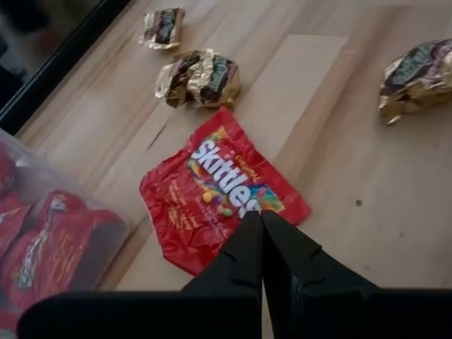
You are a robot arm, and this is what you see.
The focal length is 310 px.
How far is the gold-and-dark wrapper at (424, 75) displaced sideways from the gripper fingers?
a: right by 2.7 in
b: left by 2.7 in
a

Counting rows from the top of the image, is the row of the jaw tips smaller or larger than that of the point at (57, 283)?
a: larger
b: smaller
b

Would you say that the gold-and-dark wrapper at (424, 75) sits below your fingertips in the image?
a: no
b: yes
a

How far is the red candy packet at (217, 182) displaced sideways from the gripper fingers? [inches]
left by 0.6 in

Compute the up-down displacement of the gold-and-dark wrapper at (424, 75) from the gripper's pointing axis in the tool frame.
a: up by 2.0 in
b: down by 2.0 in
a

